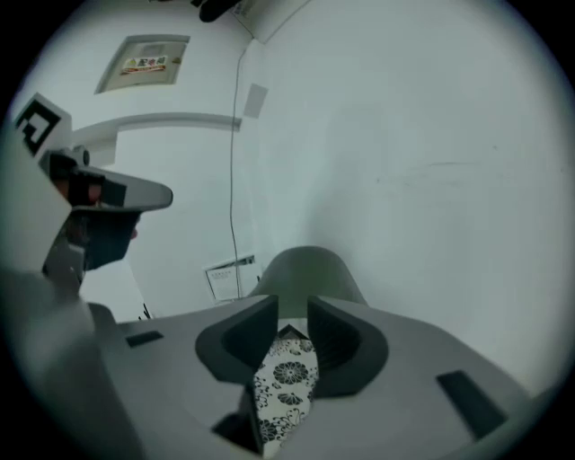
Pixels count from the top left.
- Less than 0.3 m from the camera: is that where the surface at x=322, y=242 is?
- No.
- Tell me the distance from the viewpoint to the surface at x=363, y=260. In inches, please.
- 16.2 in.
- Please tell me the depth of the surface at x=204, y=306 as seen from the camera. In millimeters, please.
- 622 mm.
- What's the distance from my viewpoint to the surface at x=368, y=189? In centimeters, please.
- 35.9 cm.
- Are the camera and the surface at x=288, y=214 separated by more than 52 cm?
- Yes.
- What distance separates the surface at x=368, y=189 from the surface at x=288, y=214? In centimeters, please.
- 38.3 cm.
